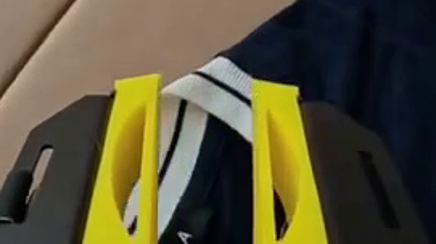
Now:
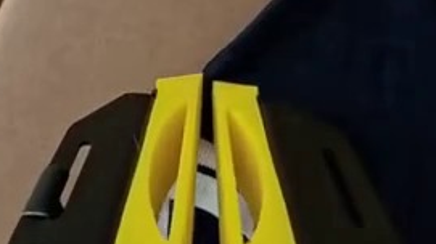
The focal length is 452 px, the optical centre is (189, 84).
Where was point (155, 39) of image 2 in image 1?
[213, 7]
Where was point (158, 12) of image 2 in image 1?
out of view
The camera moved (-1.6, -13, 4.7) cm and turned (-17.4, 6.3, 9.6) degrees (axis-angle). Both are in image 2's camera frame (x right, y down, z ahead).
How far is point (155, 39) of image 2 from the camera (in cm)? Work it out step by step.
Same point in image 1: (213, 7)
Lens distortion: small
Without the rotation = (213, 7) rotated by (17.4, -6.3, -9.6) degrees = (136, -146)
Shift in y = -146 - 39 = -185 px
Pixels from centre = -146 - 84 = -230 px
Depth = (focal length * move down - pixels from centre * move ahead) / shift = (452 * (-13) - (-230) * 4.7) / (-185) = (-5876 - (-1081)) / (-185) = -4795 / (-185) = 25.9 cm
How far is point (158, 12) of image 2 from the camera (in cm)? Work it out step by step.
Same point in image 1: out of view, so can't triangulate
Depth by eye ~ 25.9 cm
